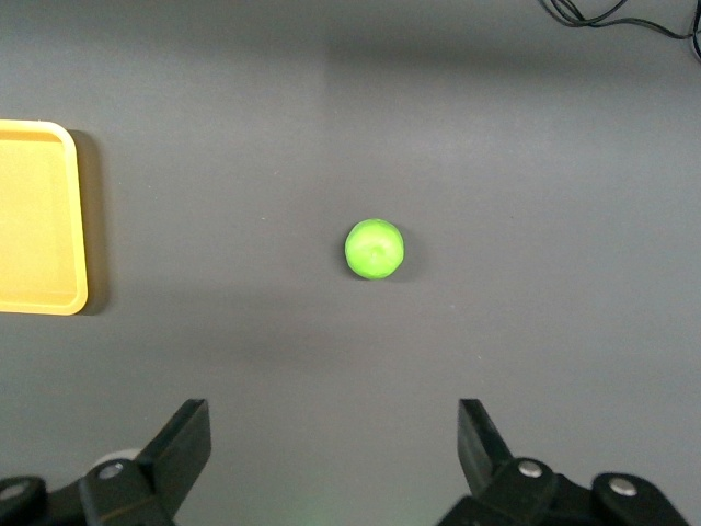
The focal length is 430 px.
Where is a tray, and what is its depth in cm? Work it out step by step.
Location: (42, 251)
Endpoints: (43, 122), (43, 312)
Apparent span = 312 - 122 = 190 px
Physical span: about 26.7 cm
Distance from the camera = focal length * physical span / apparent span = 430 * 26.7 / 190 = 60.4 cm
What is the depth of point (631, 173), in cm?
56.1
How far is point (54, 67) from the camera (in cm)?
56.7
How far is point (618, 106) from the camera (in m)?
0.546
